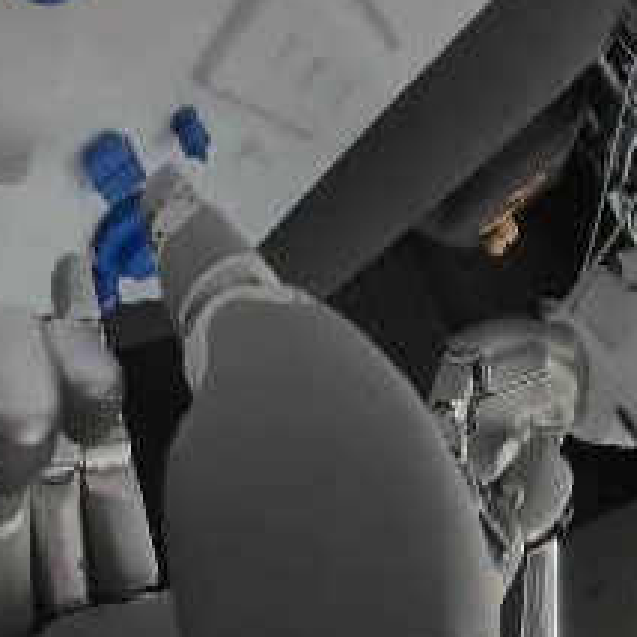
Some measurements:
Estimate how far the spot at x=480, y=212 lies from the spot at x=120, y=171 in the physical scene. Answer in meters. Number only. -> 1.491
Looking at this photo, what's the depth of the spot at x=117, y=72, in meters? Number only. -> 0.125
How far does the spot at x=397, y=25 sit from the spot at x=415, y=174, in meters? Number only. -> 0.281
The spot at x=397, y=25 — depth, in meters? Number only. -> 0.209
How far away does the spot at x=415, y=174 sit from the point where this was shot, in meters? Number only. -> 0.481
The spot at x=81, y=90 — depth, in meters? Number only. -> 0.119
